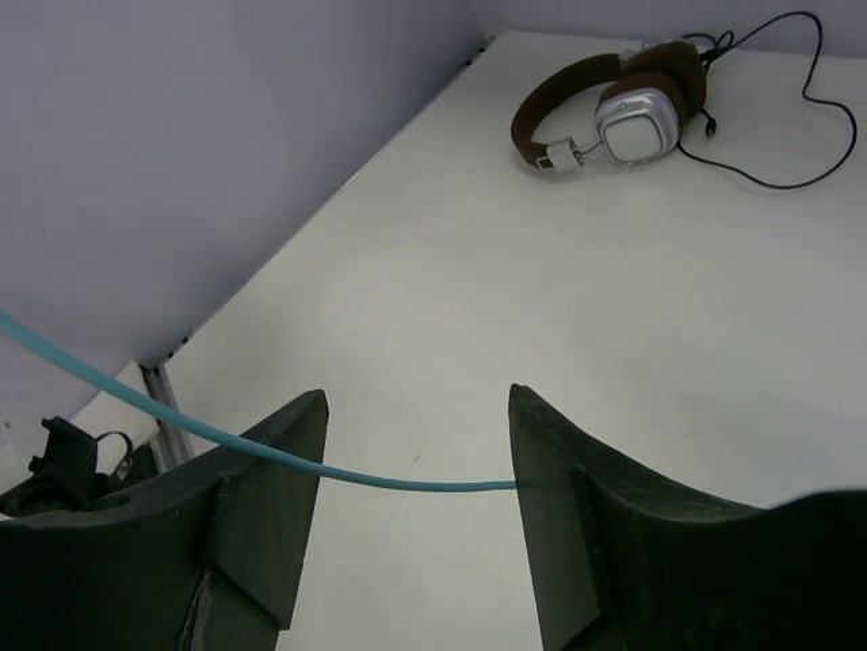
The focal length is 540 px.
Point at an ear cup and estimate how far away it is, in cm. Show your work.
Position in the image: (675, 60)
Edges: (643, 51), (707, 92)
Size in pixels = √((707 - 643)² + (92 - 51)²) = 76 px
Real size ≈ 6.7 cm
Depth = focal length · real size / size in pixels = 540 · 6.7 / 76 = 47.6 cm
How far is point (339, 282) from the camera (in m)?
0.634
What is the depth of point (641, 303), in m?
0.420
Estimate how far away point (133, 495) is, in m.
0.077
